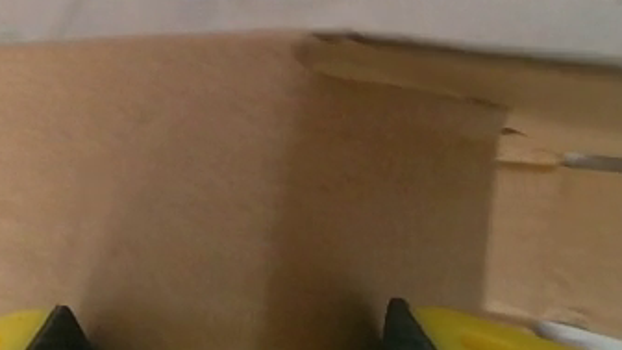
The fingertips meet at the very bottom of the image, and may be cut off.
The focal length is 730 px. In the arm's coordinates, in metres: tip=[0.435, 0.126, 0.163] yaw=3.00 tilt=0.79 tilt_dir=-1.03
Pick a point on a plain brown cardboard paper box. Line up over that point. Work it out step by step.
Plain brown cardboard paper box: at (226, 202)
Spot straight below the gripper: (226, 345)
Error right in the image ≈ 0.003 m
Error up in the image ≈ 0.018 m
Image right, in the arm's axes = (cos(yaw), sin(yaw)) = (cos(3.00), sin(3.00)) = (-0.990, 0.141)
Image up, in the arm's axes = (-sin(yaw), cos(yaw)) = (-0.141, -0.990)
Move = error right * image right + error up * image up = 0.003 * (-0.990, 0.141) + 0.018 * (-0.141, -0.990) = (-0.006, -0.017) m
Target = tip + move = (0.435, 0.126) + (-0.006, -0.017) = (0.429, 0.109) m
Distance to move = sqrt((-0.006)^2 + (-0.017)^2) = 0.018 m
Lined up to begin with (within 0.02 m)? 0.018 < 0.02, so yes
